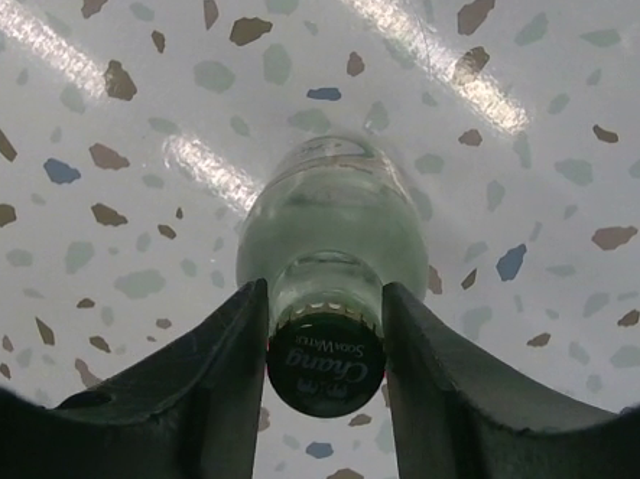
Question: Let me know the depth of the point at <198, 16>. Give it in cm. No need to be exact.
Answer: 26

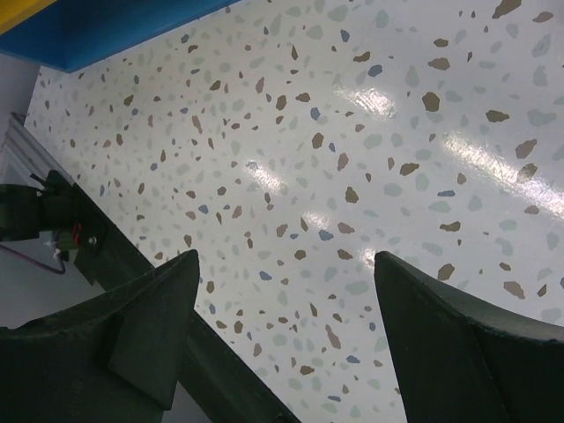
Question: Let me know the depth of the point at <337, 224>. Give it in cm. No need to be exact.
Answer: 41

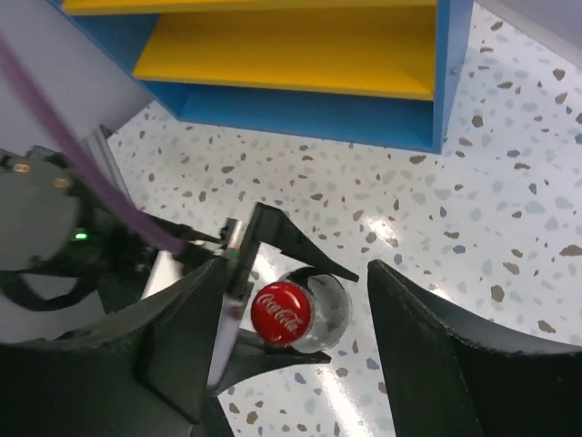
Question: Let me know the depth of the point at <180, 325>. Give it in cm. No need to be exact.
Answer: 10

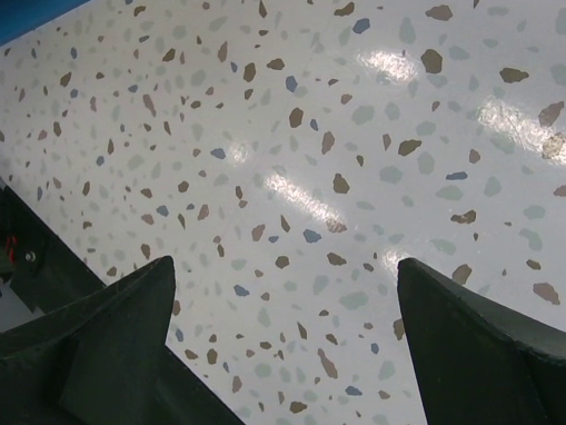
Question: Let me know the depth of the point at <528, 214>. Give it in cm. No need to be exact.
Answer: 33

